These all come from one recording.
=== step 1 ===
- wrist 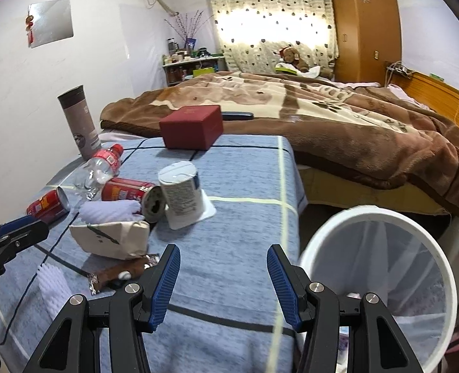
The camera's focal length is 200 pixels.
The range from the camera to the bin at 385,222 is 211 mm.
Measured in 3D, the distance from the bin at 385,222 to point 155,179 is 361 mm.
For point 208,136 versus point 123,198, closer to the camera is point 123,198.
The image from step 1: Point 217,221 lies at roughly 234 mm from the camera.
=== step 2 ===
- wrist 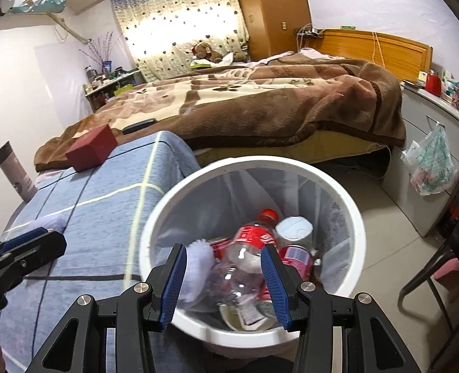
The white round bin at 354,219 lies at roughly 172 mm from the camera.
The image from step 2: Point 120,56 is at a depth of 1902 mm.
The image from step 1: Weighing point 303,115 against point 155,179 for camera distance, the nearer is point 155,179.
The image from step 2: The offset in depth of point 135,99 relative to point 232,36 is -898 mm.
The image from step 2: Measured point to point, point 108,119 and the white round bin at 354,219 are 1079 mm apart.
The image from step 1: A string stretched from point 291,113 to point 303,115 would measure 46 mm.
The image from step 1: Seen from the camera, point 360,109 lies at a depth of 767 mm.
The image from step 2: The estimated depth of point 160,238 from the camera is 215 mm.
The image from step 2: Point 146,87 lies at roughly 1443 mm from the camera.
